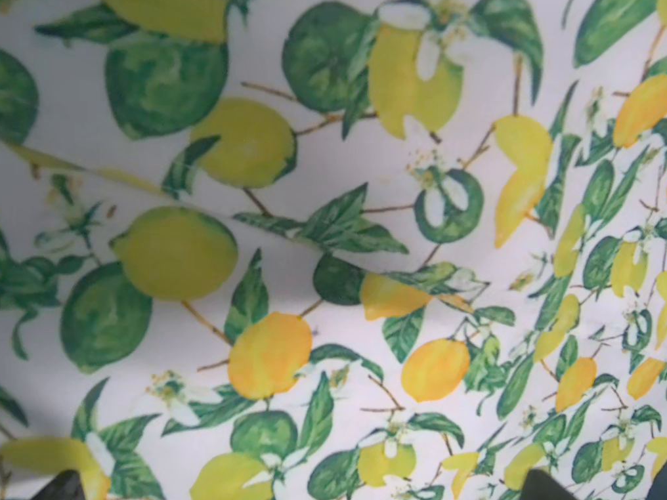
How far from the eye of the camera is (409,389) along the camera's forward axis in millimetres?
141

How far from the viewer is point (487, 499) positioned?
18.4 centimetres

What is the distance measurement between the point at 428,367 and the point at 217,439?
0.067 m

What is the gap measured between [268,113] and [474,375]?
0.109 m

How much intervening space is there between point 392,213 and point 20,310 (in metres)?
0.085

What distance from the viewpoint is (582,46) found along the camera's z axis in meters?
0.116

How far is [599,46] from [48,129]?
12.9 centimetres

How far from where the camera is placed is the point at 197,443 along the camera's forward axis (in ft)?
0.373

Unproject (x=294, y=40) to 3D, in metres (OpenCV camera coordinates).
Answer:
(-0.008, -0.038, 0.086)

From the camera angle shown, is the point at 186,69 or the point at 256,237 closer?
the point at 186,69

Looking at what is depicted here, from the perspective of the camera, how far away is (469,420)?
16.0 centimetres

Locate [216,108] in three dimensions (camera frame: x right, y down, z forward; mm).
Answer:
(-23, -26, 85)

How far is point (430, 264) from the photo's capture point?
0.411 ft

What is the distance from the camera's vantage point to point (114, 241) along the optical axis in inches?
3.44

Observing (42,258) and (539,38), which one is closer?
(42,258)

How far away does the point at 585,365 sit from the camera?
0.590 feet

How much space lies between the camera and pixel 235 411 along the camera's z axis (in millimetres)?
116

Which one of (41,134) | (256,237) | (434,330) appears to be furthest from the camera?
(434,330)

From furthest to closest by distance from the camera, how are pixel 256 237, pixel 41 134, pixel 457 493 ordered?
pixel 457 493 > pixel 256 237 > pixel 41 134

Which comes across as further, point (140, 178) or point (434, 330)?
point (434, 330)

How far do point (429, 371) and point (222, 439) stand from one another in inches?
2.60

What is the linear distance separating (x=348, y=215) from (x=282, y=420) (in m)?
0.058

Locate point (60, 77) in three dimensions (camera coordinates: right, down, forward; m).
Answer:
(-0.047, -0.028, 0.072)
